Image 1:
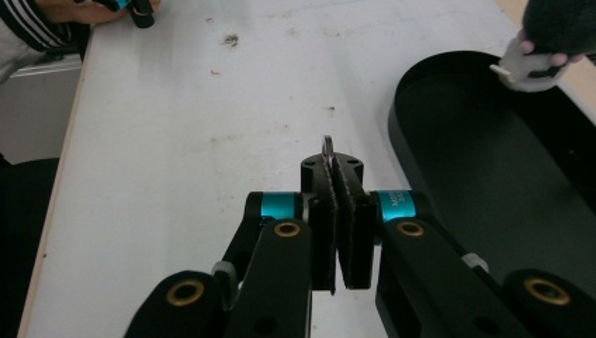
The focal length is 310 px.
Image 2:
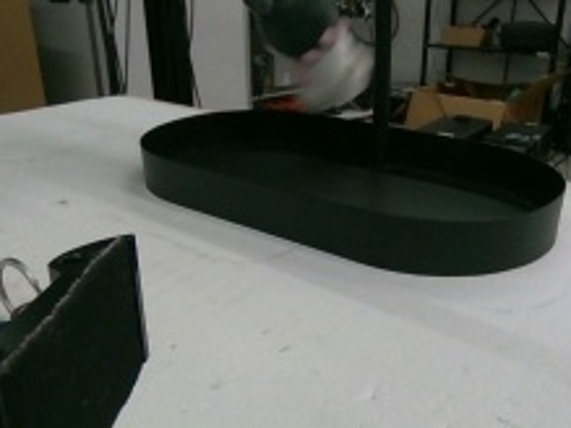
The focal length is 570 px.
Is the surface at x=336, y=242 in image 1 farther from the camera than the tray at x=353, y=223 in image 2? No
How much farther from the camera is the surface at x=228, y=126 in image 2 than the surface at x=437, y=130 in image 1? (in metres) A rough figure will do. 0.20 m
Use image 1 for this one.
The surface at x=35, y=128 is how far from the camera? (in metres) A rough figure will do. 1.17 m
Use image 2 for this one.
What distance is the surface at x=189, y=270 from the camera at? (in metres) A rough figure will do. 0.28 m
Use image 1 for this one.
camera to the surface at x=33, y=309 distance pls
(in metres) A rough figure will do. 0.22 m
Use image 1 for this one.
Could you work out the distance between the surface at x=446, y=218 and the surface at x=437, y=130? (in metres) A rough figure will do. 0.09 m
